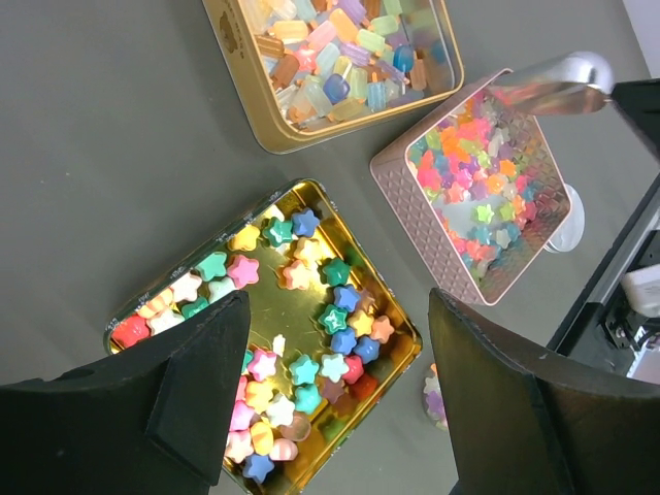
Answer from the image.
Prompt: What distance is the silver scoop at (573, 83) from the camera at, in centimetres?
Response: 31.7

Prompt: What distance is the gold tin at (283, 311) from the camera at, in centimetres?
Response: 32.1

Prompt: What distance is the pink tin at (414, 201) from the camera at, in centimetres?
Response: 34.8

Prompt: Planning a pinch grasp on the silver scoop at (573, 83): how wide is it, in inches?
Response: 1.8

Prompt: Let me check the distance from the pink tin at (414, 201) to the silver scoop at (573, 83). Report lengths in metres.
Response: 0.155

